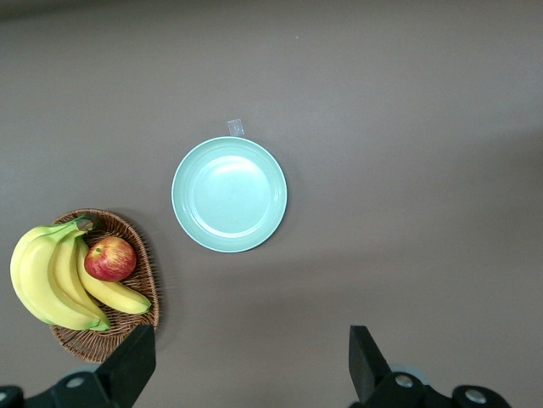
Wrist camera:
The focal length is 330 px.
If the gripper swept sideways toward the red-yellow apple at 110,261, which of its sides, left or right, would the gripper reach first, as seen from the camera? right
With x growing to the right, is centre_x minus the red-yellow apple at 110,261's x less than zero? no
